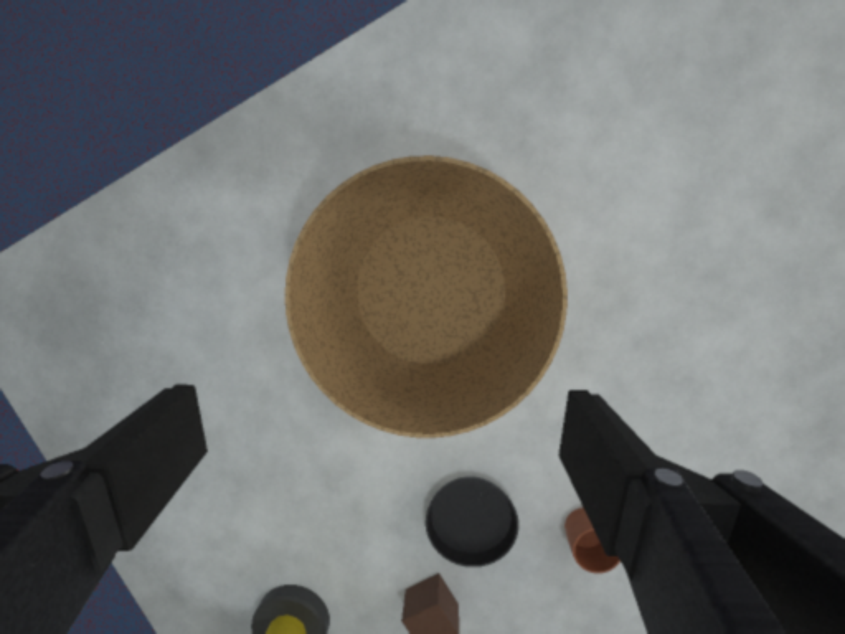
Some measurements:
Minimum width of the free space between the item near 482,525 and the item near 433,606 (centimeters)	3.1 cm
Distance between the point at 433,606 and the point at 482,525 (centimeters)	9.5 cm
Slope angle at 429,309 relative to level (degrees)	0 deg
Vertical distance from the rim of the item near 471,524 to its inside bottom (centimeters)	1.4 cm
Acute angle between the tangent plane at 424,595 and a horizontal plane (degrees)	90 deg
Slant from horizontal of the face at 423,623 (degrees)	1 deg
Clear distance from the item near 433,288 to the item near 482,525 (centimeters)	11.0 cm
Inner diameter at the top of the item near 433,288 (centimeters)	20.7 cm
